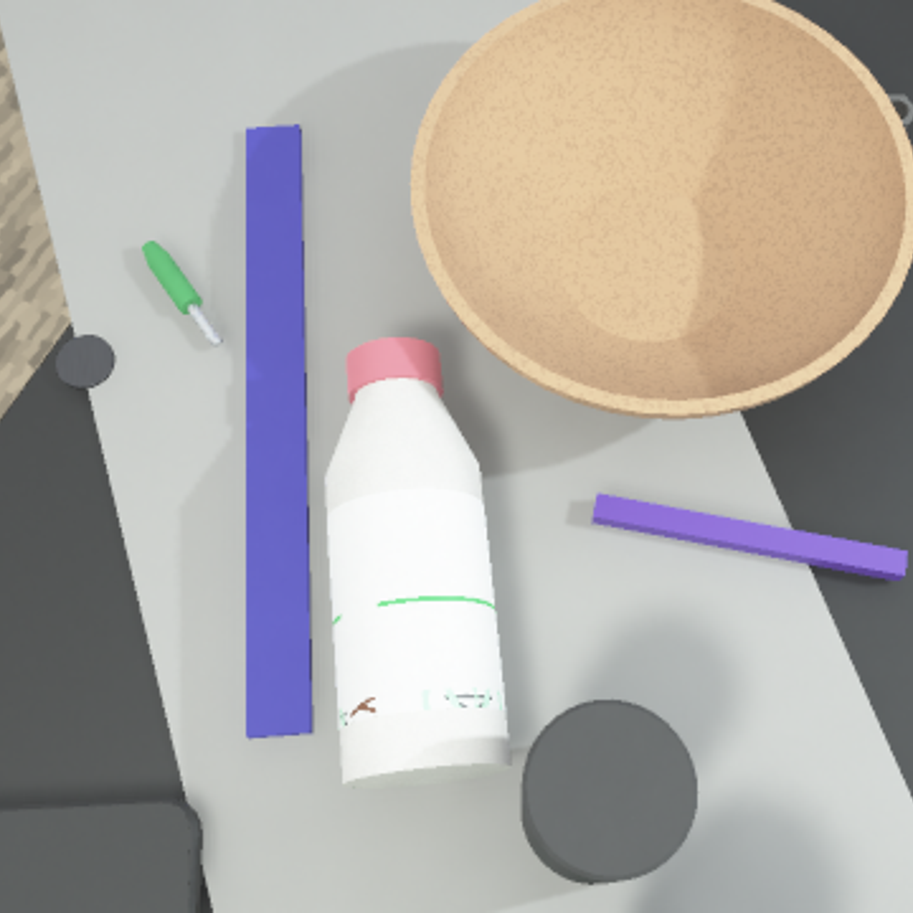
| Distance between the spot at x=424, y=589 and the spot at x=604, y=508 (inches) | 3.0 |
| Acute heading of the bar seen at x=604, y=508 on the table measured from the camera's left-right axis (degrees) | 12 |
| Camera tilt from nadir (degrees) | 21 |
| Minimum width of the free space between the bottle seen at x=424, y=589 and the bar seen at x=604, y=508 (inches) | 1.4 |
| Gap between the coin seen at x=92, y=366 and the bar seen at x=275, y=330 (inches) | 1.8 |
